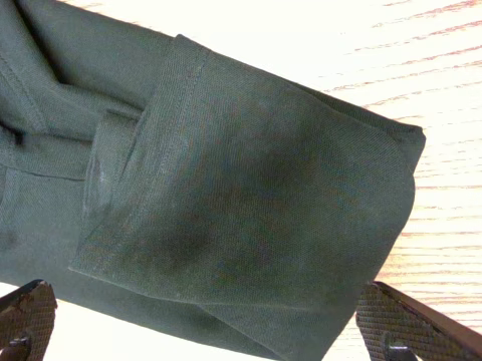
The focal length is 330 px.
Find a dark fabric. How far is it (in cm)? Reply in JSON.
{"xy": [118, 166], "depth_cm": 19.2}
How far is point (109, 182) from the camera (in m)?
0.195
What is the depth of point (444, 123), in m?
0.179
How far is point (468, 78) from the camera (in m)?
0.172
